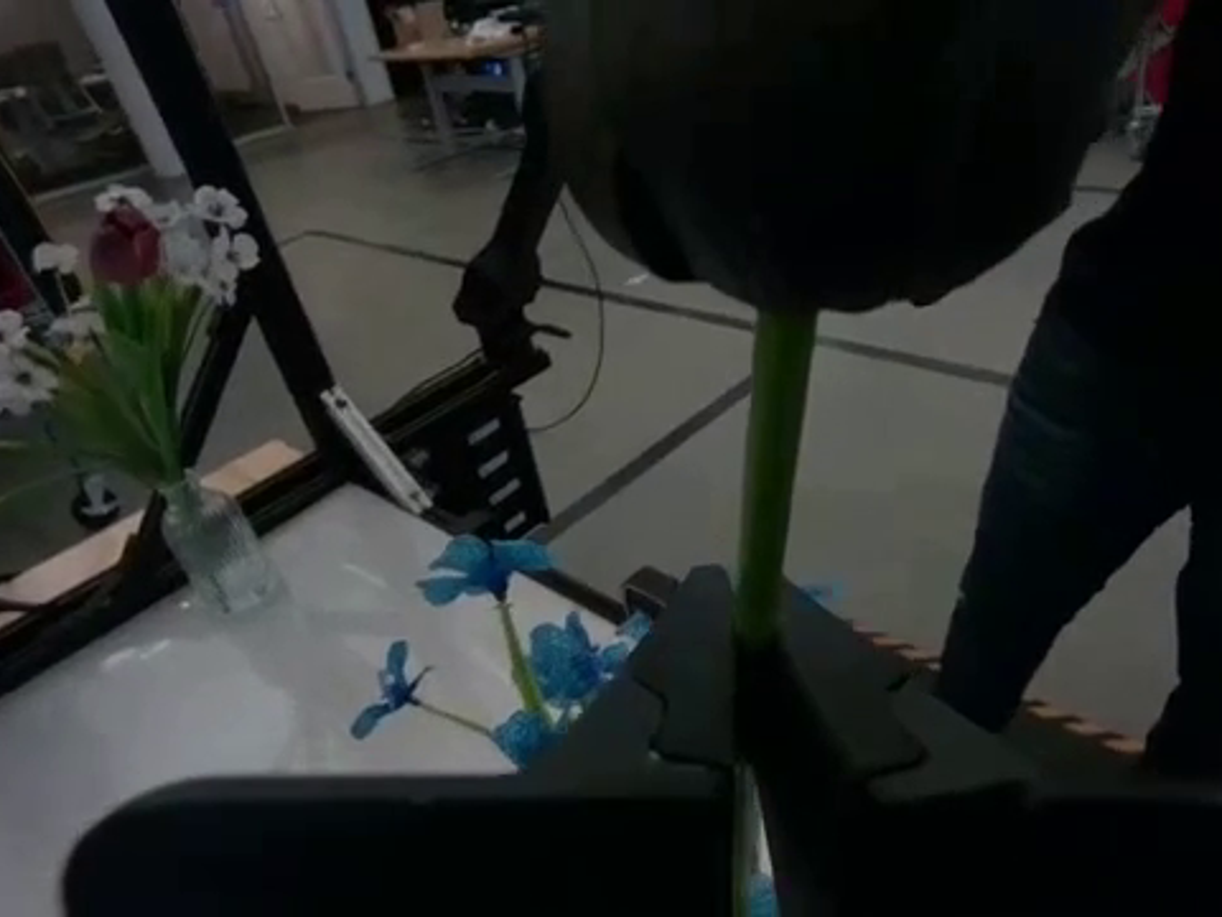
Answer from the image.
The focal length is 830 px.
Prompt: Roughly how long would you say the vase is? Tell me briefly.
Response: I'd say 12.7 cm.

Prompt: checking depth order, the vase or the green flower stem at (x=469, y=724) nearer the camera? Tell me briefly.
Response: Should be the green flower stem.

